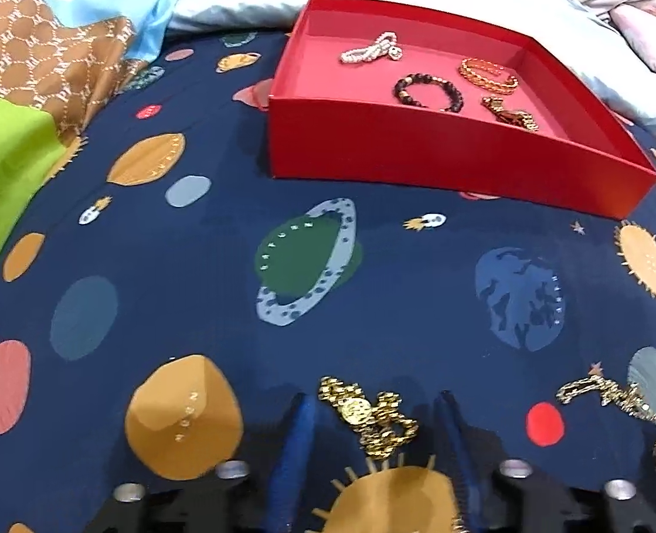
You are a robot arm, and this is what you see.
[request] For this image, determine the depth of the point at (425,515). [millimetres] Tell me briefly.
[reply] From the viewpoint of this photo, the point at (425,515) is 100 mm away.
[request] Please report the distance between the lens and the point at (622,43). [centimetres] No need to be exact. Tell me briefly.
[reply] The estimated depth of the point at (622,43) from the camera is 63 cm.
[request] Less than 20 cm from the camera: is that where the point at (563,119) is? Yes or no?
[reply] no
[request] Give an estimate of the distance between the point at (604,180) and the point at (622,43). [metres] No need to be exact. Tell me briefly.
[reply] The point at (622,43) lies at a distance from the point at (604,180) of about 1.01 m.
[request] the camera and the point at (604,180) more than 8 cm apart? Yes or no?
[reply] yes
